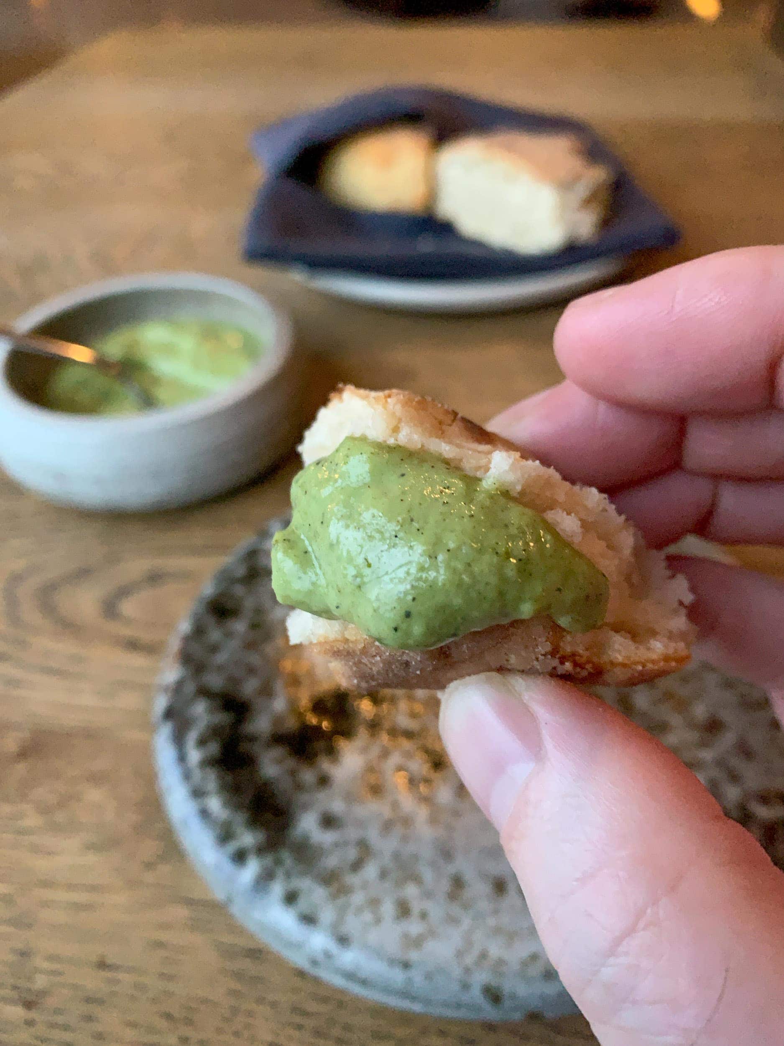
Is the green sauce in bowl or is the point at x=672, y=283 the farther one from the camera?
The green sauce in bowl, I'd say.
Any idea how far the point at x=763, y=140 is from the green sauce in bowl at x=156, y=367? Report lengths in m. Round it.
It's about 0.32 m.
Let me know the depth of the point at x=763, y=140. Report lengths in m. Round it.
Looks like 0.51 m.
